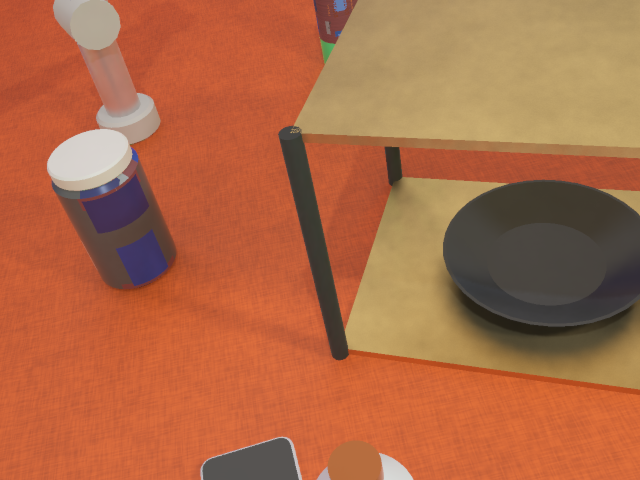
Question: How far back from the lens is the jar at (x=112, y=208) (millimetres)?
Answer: 647 millimeters

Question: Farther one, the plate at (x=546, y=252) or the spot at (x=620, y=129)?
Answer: the plate at (x=546, y=252)

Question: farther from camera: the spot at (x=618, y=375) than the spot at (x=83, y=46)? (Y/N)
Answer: N

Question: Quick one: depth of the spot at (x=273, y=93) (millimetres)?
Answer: 947 millimeters

